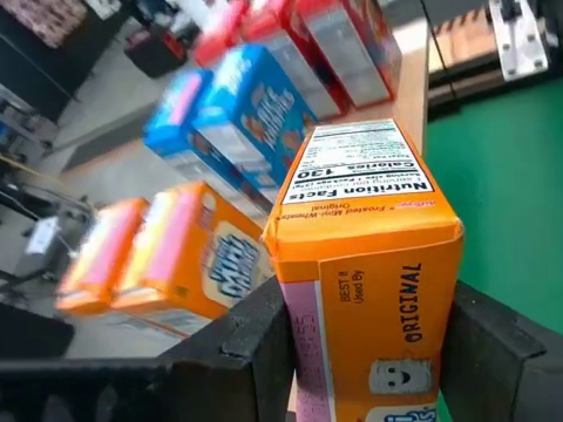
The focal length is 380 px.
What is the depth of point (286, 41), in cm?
31.7
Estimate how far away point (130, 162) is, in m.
2.990
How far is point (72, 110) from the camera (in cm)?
465.0
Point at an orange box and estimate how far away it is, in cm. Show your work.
Location: (364, 247)
Edges: (275, 270), (458, 270)
Size in the image = 458 - 275 = 183 px
Real size ≈ 3.7 cm
Distance from the camera = focal length × real size / size in the image = 380 × 3.7 / 183 = 7.7 cm
